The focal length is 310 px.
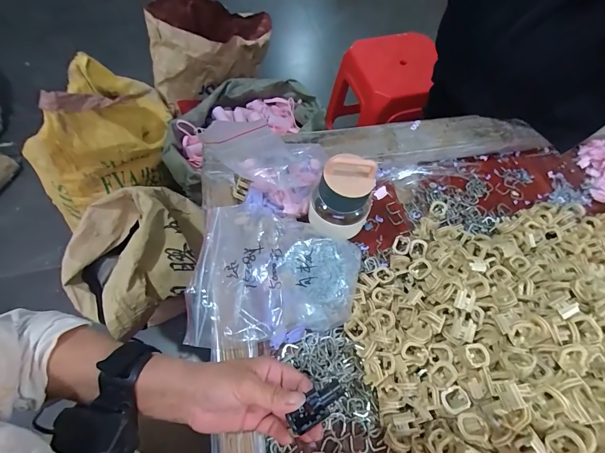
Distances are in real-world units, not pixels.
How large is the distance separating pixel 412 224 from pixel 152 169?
698mm

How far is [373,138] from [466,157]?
165mm

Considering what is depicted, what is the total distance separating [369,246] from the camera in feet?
1.430

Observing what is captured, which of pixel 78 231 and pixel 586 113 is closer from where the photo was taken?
pixel 586 113

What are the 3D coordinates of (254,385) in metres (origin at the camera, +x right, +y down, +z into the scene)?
(-0.041, 0.134, 0.265)

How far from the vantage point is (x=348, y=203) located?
376 mm

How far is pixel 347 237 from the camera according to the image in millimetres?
420

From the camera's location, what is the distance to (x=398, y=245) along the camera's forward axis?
433 mm

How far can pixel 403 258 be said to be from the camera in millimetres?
412

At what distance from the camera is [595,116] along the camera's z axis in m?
0.443

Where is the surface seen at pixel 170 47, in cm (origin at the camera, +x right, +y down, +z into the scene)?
(-34.3, -46.6, 82.0)

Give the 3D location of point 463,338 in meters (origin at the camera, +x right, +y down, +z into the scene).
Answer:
(0.163, 0.113, 0.319)

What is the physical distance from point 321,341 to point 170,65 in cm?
84.5

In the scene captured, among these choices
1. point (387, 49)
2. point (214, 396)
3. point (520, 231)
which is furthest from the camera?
point (387, 49)

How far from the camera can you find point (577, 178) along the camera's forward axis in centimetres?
50.9

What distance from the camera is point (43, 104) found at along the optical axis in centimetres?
60.1

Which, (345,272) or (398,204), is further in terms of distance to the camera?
(398,204)

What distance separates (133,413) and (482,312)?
1.149 ft

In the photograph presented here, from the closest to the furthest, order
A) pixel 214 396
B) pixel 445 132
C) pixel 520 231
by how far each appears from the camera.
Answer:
pixel 214 396 < pixel 520 231 < pixel 445 132

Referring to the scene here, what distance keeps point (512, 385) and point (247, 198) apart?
345mm

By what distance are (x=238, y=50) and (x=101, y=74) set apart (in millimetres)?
361

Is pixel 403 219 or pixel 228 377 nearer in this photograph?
pixel 228 377

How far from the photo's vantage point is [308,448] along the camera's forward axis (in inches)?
12.71
